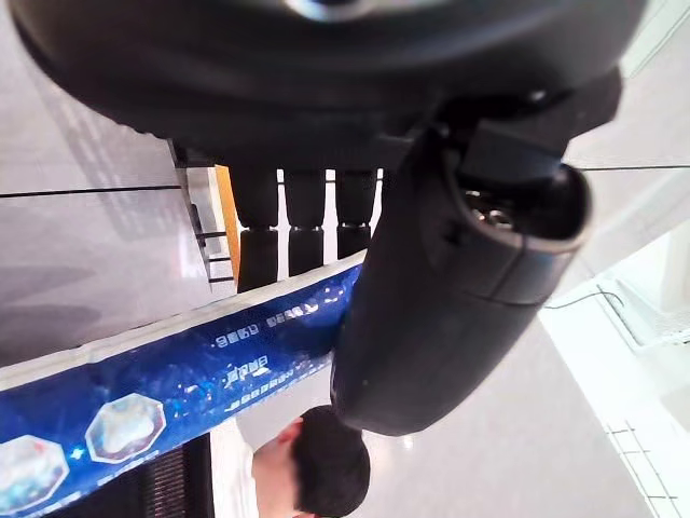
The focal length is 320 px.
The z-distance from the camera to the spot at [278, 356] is 9.7 cm.
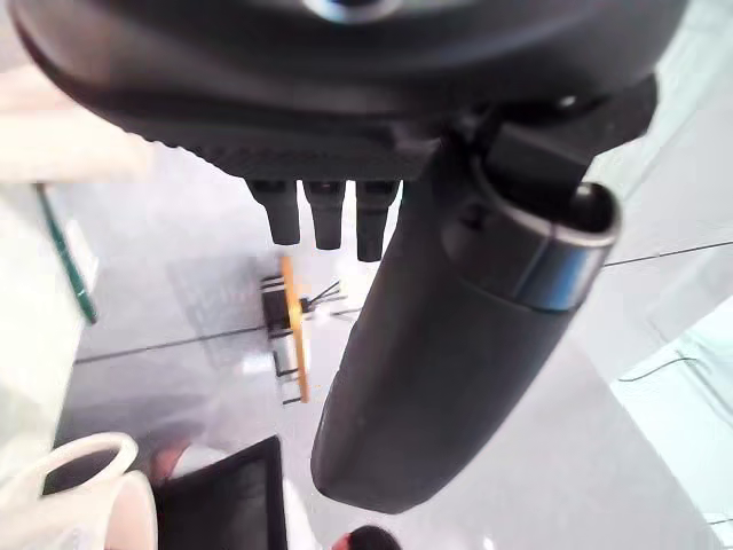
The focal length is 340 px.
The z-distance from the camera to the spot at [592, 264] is 5.7 cm.
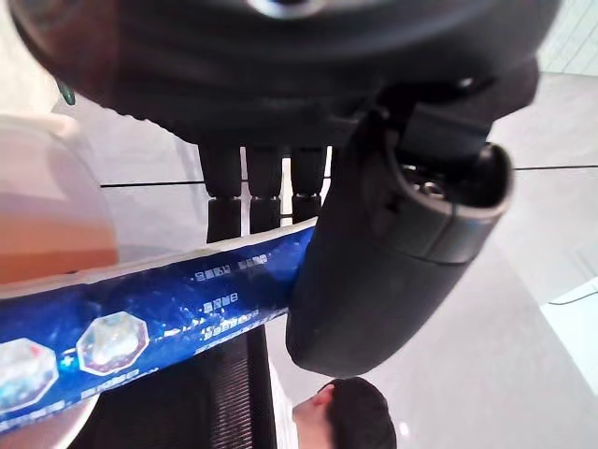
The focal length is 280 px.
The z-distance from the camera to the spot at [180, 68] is 4.5 cm.
